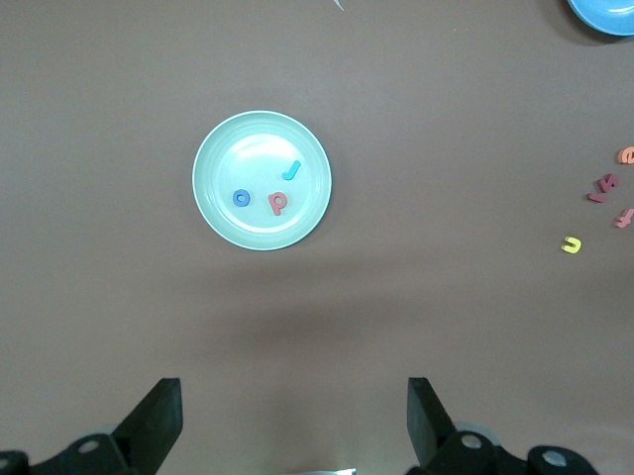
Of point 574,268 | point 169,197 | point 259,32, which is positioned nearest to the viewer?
point 259,32

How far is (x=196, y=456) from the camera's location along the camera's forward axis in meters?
0.647

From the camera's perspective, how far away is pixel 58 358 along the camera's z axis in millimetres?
608

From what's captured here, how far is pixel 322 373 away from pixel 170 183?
1.249 ft

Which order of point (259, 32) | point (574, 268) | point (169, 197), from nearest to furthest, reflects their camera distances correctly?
point (259, 32) → point (169, 197) → point (574, 268)

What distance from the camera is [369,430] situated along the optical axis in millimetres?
648

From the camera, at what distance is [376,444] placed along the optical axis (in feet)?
2.143

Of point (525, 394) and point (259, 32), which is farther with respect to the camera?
point (525, 394)

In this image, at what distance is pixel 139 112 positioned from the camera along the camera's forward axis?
54.6 centimetres

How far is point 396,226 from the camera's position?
23.16 inches

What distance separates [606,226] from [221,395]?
674 millimetres

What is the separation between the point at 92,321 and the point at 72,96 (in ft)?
1.104

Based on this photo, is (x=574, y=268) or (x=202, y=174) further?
(x=574, y=268)

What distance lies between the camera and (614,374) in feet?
2.116

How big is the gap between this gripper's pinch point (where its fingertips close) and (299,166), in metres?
0.435

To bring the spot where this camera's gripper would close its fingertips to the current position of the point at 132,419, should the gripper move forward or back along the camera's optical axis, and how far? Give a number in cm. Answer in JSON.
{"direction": "back", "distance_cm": 4.6}

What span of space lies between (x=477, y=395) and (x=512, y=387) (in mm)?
60

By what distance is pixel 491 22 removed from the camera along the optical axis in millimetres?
540

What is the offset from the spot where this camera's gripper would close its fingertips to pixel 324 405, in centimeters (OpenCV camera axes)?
(1.8, 21.0, 47.2)

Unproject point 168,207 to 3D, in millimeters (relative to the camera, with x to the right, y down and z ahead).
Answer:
(-225, -52, 571)

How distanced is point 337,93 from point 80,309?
1.681 feet

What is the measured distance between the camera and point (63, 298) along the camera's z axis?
1.938 ft

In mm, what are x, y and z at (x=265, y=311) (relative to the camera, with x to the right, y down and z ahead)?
(-85, 109, 605)

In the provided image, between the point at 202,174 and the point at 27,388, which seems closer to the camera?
the point at 202,174

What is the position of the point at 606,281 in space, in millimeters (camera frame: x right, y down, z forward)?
(464, 64, 615)

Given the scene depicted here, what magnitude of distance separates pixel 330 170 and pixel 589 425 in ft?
2.060

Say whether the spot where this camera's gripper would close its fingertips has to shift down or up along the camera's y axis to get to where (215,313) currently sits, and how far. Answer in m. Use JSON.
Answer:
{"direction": "down", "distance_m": 0.050}
